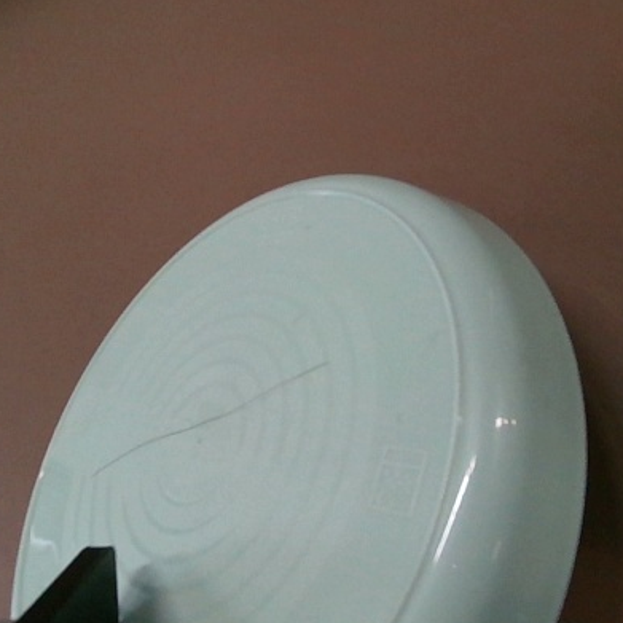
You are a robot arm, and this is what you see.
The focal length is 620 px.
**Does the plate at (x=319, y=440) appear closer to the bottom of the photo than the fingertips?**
no

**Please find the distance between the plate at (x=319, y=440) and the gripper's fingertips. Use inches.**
1.9 in

